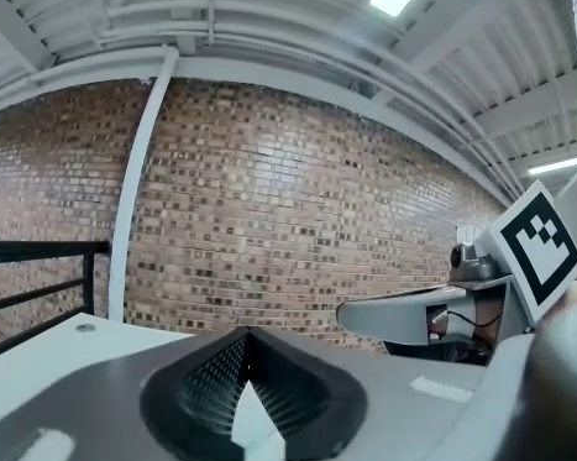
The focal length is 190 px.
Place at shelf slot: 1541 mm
depth from camera for the brick wall at column 260, row 208
[m] Number only. Answer: 1.28
From the viewpoint of this shot, is the surface at column 215, row 223 under 2.9 m away? Answer: Yes
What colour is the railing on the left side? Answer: black
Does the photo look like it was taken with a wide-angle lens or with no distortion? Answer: wide-angle, with curved distortion
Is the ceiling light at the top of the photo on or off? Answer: On
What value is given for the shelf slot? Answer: 1541 mm
